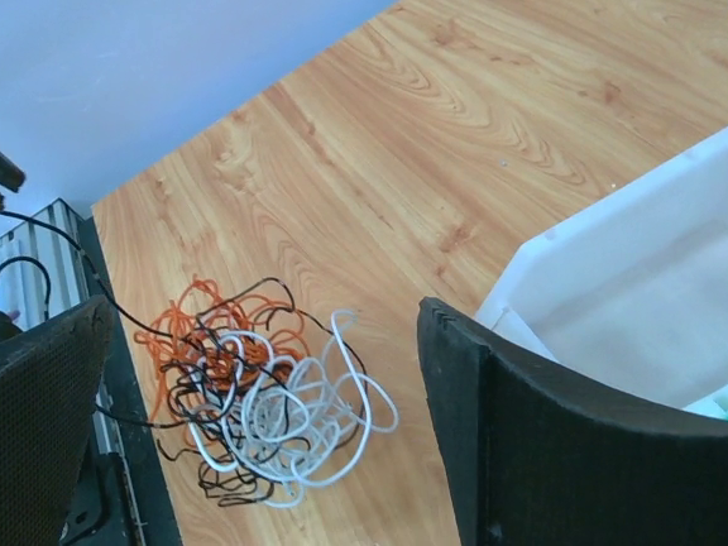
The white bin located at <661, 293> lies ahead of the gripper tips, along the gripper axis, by 4.4in.
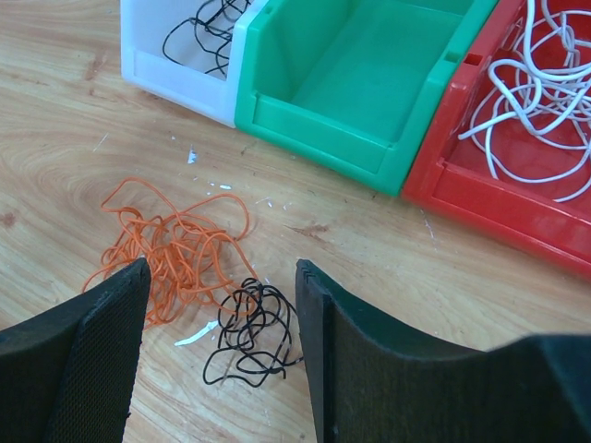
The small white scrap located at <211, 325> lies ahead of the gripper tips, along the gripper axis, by 1.3in.
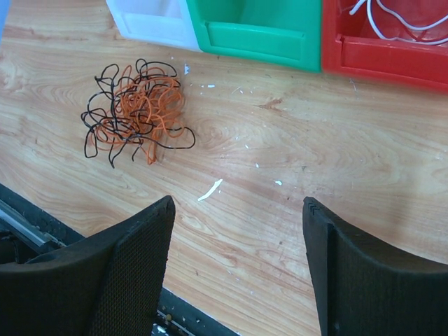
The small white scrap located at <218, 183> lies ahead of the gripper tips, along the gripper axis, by 3.7in.
